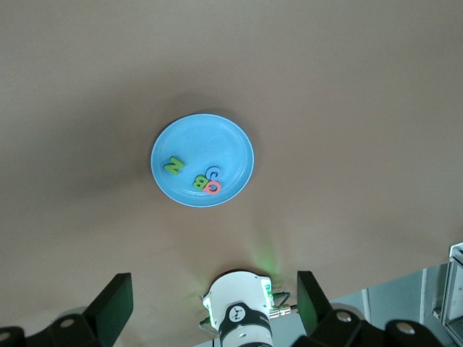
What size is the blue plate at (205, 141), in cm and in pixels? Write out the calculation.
Actual size ≈ 19.7 cm
Edge pixels: (151, 160), (253, 160)
Size in the image = 253 - 151 = 102 px
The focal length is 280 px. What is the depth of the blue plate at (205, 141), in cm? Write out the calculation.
Distance = focal length × actual size / size in the image = 280 × 19.7 / 102 = 54.1 cm
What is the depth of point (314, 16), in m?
0.475
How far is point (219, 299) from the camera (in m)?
0.685
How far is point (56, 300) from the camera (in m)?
0.670
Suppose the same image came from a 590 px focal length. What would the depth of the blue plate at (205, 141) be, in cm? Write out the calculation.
Distance = focal length × actual size / size in the image = 590 × 19.7 / 102 = 114.0 cm
